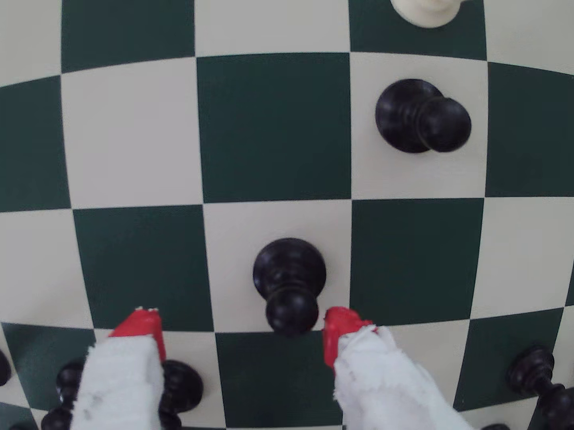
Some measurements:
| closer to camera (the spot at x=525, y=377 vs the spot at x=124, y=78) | The spot at x=124, y=78. |
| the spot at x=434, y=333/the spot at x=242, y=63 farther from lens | The spot at x=434, y=333. |
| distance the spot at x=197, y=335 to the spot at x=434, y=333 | 6.7 centimeters. |
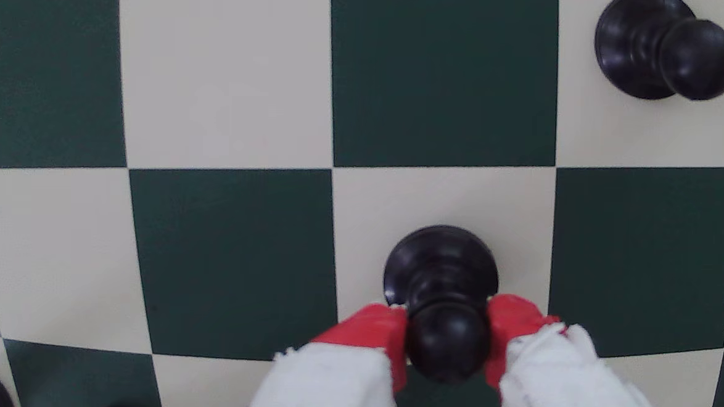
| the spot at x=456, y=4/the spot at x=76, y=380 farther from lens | The spot at x=76, y=380. |
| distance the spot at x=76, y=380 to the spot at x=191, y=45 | 7.3 centimeters. |
